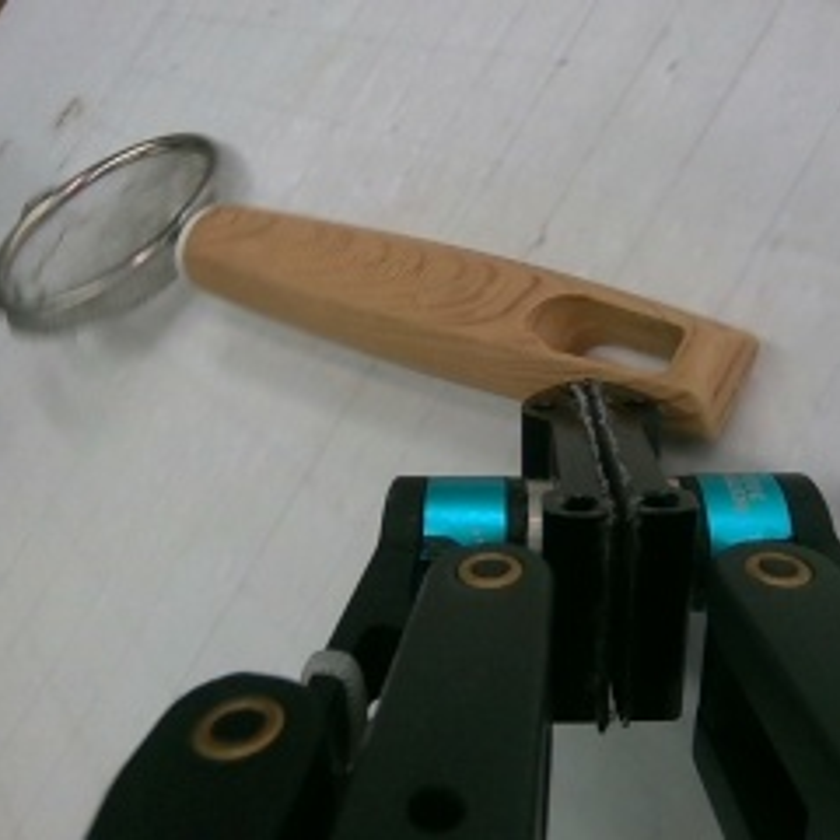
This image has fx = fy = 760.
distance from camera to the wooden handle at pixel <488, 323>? I'd say 11.1 cm.
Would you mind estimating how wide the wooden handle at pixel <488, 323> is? About 2.0 cm, judging by the image.
